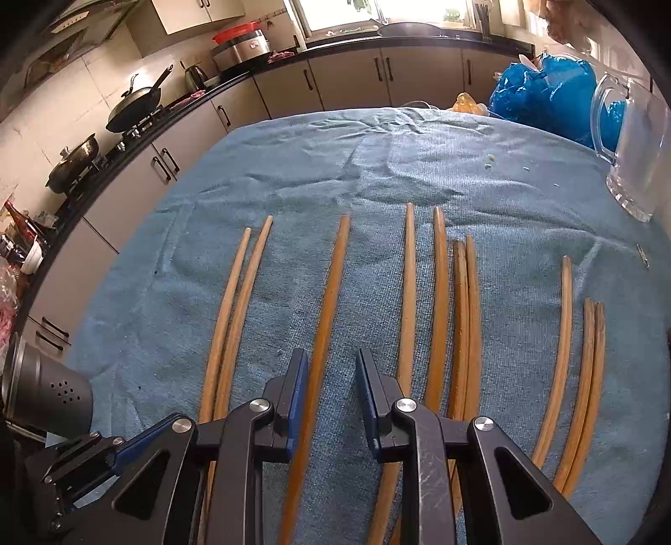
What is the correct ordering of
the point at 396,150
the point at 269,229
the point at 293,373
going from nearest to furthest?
1. the point at 293,373
2. the point at 269,229
3. the point at 396,150

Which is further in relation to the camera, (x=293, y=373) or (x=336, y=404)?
(x=336, y=404)

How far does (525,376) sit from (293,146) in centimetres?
32.2

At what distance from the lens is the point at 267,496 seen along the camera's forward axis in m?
0.10

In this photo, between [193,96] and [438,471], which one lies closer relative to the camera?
[438,471]

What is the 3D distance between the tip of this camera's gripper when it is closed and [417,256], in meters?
0.08

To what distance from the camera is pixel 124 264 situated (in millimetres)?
247

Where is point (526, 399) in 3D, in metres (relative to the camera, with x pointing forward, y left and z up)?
(0.093, -0.099, -0.056)

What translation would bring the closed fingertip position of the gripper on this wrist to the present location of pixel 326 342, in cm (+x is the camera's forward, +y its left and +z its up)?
(0.9, 0.3, 0.8)

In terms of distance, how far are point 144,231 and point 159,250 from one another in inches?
3.22

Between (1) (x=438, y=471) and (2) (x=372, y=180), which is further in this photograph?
(2) (x=372, y=180)

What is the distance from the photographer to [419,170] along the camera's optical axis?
199mm

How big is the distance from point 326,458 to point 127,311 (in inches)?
9.09

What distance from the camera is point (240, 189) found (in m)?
0.25

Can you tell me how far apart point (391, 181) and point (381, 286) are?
0.340 feet

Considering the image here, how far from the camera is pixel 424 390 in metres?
0.11

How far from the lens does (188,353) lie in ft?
0.51

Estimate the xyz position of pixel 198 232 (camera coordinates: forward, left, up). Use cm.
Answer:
(22.9, 13.2, 5.6)

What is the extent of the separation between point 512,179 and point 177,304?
0.31 m

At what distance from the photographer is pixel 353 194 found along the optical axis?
199mm

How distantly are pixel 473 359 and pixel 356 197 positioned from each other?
0.483 ft

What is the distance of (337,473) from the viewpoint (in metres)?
0.10

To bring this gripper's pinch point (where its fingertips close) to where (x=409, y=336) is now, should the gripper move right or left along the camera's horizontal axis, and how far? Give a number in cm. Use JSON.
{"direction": "right", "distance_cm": 3.9}

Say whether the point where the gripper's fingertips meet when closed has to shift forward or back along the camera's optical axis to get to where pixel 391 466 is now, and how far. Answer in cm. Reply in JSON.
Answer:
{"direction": "back", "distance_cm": 3.6}

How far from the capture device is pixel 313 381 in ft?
0.42

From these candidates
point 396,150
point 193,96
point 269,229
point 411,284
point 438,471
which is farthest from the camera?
point 193,96

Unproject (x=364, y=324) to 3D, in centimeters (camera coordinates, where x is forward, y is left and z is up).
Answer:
(13.9, -1.8, -1.9)
